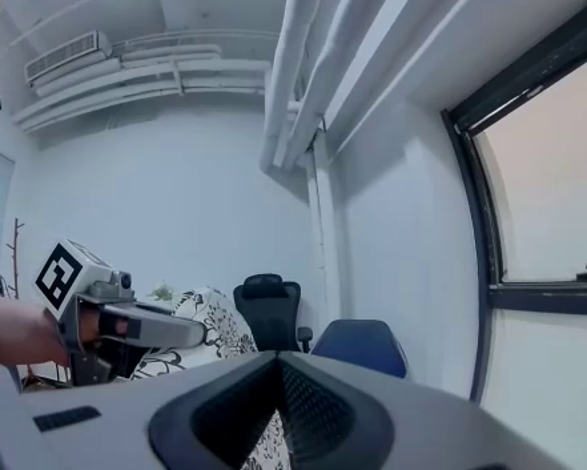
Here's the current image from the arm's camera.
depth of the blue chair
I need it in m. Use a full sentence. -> The estimated depth of the blue chair from the camera is 0.834 meters.
